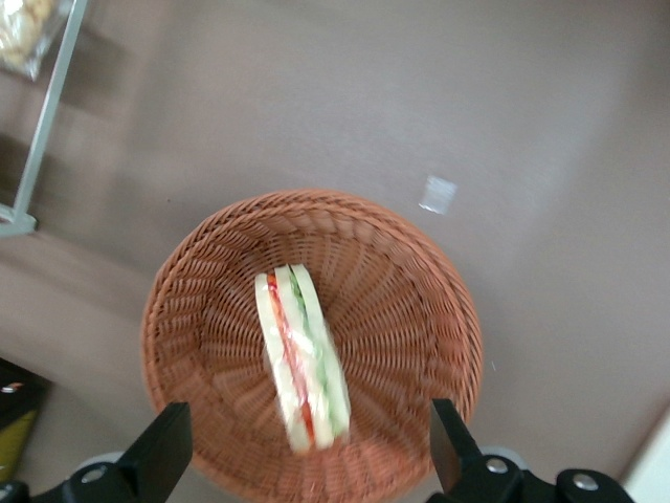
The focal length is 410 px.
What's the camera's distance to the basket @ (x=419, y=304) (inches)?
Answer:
15.1 inches
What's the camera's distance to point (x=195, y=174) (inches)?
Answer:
15.0 inches
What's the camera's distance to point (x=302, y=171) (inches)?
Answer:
14.9 inches
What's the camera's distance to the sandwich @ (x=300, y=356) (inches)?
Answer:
12.1 inches
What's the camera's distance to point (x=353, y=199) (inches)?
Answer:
12.7 inches
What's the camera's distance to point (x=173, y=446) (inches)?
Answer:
5.1 inches
